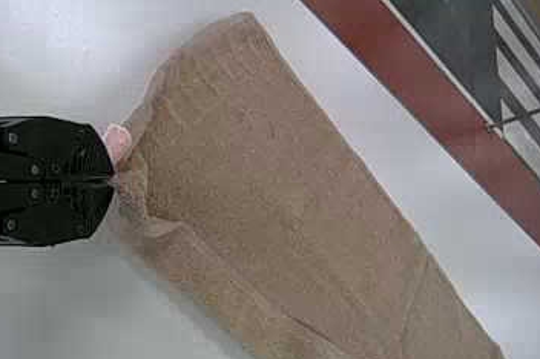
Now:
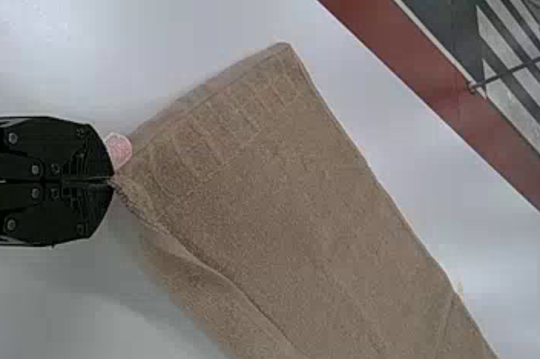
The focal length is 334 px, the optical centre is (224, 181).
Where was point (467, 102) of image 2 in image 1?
[481, 141]
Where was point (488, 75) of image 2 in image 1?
[506, 117]
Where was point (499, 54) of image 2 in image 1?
[518, 96]
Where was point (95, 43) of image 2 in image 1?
[146, 82]
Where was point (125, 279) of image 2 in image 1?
[157, 302]
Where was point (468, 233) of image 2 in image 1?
[481, 279]
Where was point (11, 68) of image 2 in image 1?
[73, 102]
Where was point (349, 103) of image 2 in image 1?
[369, 145]
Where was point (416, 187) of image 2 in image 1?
[431, 230]
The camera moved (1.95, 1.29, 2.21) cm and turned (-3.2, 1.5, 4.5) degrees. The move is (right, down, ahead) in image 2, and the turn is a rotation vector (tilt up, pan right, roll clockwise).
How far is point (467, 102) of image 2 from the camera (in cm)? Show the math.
Match in image 1: (481, 141)
Lens distortion: small
With the camera's turn undone = (481, 141) rotated by (3.2, -1.5, -4.5) degrees = (465, 103)
Disparity in x = 465 - 467 = -2 px, too small to triangulate
Depth ≈ 290.0 cm
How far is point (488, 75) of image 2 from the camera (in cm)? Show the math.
Match in image 1: (506, 117)
Lens distortion: small
With the camera's turn undone = (506, 117) rotated by (3.2, -1.5, -4.5) degrees = (489, 77)
Disparity in y = 77 - 75 = 2 px, too small to triangulate
Depth ≈ 340.3 cm
